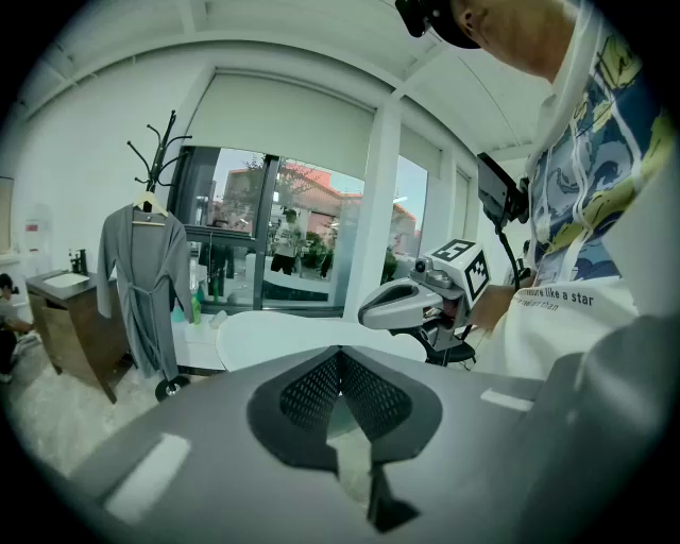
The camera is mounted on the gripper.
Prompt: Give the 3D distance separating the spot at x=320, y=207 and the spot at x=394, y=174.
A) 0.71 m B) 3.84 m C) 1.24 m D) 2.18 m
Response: A

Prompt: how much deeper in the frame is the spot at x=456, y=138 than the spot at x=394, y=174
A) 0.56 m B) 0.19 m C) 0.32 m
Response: B

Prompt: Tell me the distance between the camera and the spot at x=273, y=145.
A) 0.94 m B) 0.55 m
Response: A

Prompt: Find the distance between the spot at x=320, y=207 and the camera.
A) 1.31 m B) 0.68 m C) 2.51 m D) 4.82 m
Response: A

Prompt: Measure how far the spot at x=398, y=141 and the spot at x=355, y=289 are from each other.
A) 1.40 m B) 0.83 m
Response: A

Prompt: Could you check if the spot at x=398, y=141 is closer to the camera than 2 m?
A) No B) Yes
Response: B

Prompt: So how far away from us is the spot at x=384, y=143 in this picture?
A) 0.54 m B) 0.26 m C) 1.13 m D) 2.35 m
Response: C

